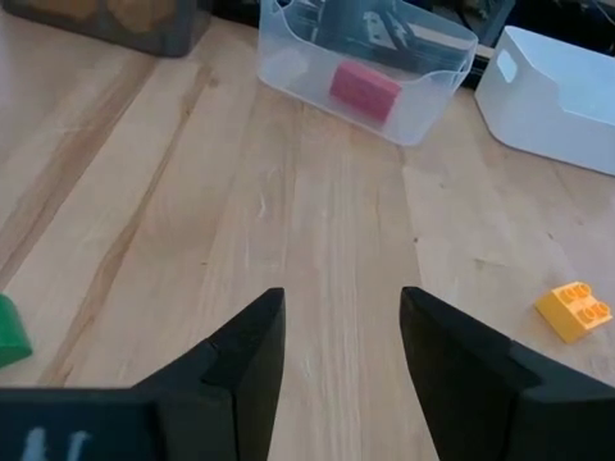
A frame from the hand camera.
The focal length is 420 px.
Question: lateral delta fingertips to the yellow block
A) right 16cm
B) left 16cm
Answer: A) right 16cm

Question: Up or down from the gripper's aim in the wrist cam: how far to the yellow block?
A) down 8cm
B) up 8cm
Answer: A) down 8cm

Question: Along the tool's pointing axis, how far past the tip is the yellow block?
A) 13cm
B) 24cm
Answer: A) 13cm

